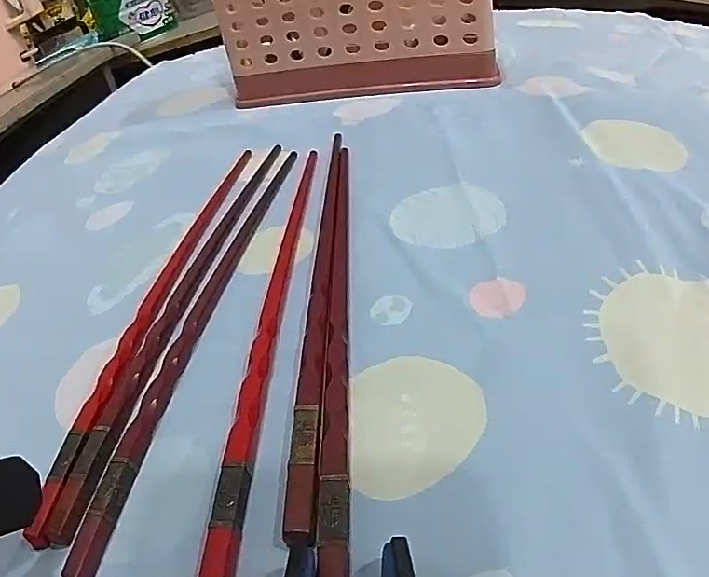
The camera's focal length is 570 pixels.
<question>closer to camera: the point at (x=11, y=385) or the point at (x=362, y=167)?</question>
<answer>The point at (x=11, y=385), by the look of it.</answer>
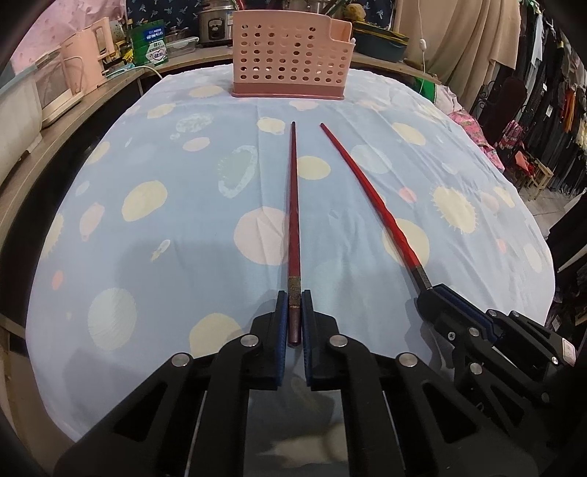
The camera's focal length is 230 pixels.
<question>closer to camera: the point at (x=183, y=321) or the point at (x=425, y=181)?</question>
<answer>The point at (x=183, y=321), by the look of it.</answer>
